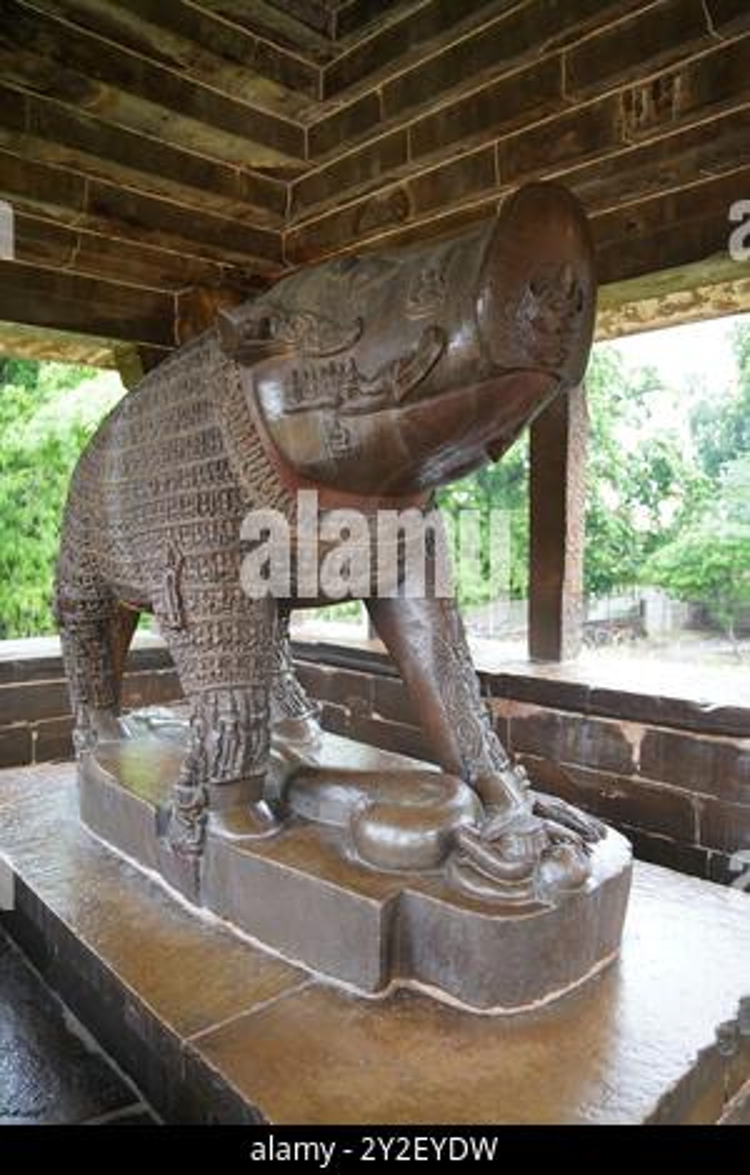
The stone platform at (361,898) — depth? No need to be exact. 255cm
